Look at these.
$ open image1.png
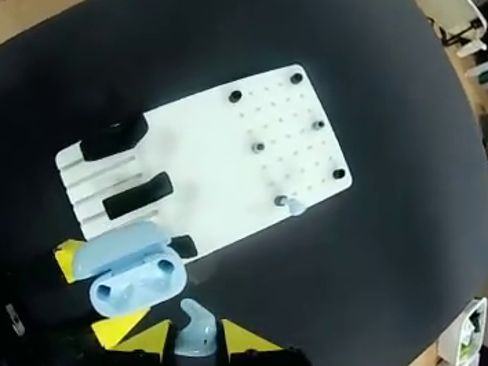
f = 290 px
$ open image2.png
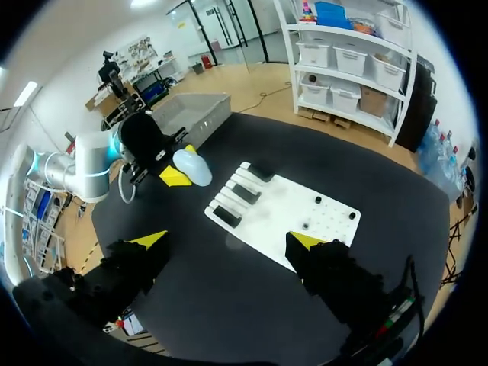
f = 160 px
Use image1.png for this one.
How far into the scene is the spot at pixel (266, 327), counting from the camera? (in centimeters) 30.0 cm
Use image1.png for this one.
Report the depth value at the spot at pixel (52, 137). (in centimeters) 25.8 cm
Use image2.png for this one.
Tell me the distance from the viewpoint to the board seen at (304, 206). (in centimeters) 29.0 cm
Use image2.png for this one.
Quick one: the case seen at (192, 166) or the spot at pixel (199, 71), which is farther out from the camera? The spot at pixel (199, 71)
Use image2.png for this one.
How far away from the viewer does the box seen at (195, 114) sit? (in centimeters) 62.8 cm
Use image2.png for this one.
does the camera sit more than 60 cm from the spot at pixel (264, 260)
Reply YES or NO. NO
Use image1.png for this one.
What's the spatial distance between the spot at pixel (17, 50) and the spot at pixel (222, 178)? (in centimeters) 30.5 cm
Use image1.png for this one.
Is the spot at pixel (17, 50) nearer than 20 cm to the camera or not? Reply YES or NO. NO
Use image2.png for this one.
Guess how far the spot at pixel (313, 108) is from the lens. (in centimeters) 148.2 cm
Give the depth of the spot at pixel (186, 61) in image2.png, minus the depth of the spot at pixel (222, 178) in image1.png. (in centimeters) 308.1 cm
